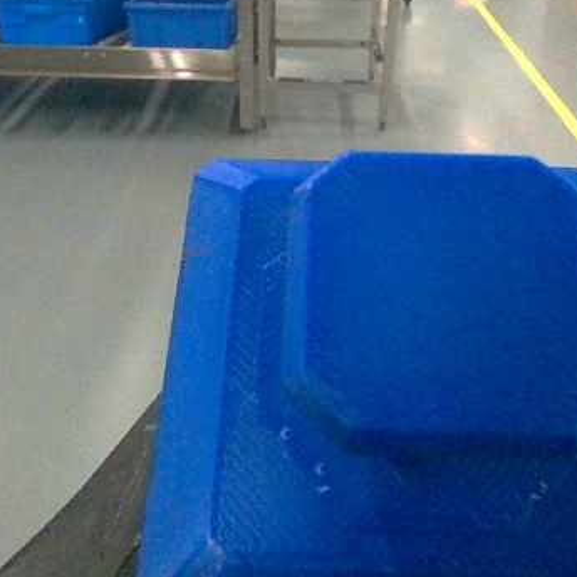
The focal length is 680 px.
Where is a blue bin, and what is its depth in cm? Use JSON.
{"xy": [208, 25], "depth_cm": 227.5}
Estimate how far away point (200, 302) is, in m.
0.07
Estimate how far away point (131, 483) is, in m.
0.07
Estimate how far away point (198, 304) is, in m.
0.07
